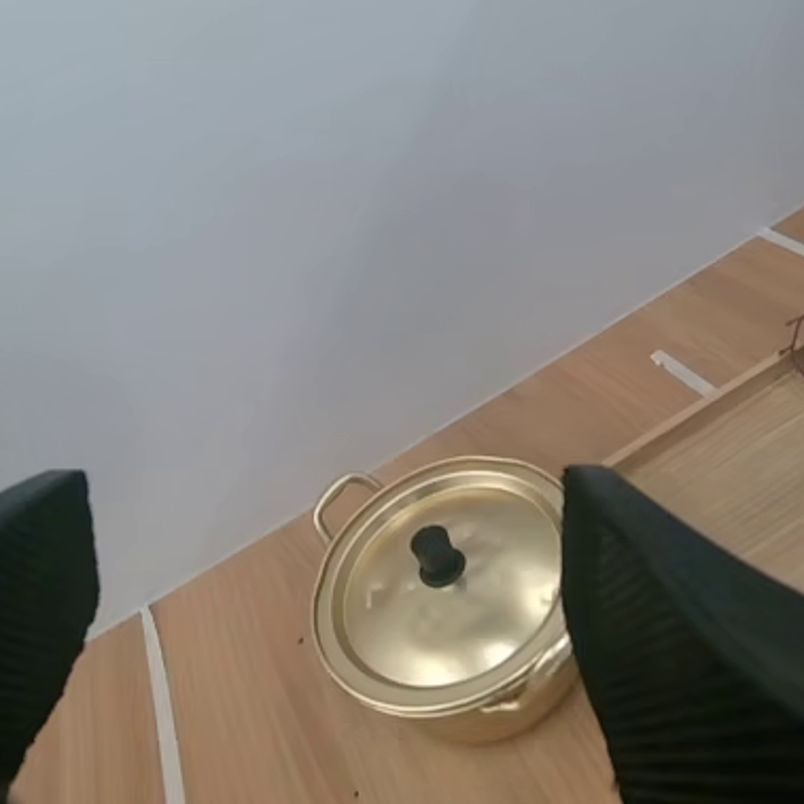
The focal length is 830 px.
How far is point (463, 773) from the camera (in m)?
0.449
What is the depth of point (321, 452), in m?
0.657
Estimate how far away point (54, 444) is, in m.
0.569
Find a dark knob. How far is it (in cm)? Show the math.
Position in the image: (438, 558)
Edge pixels: (428, 526), (448, 584)
Span in the image = √((448 - 428)² + (584 - 526)²) = 61 px
Real span ≈ 3.4 cm
Distance = focal length × real span / span in the image = 830 × 3.4 / 61 = 46.3 cm
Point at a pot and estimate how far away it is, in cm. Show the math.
Position in the image: (438, 618)
Edge pixels: (429, 465), (451, 740)
Span in the image = √((451 - 429)² + (740 - 465)²) = 276 px
Real span ≈ 16.1 cm
Distance = focal length × real span / span in the image = 830 × 16.1 / 276 = 48.4 cm
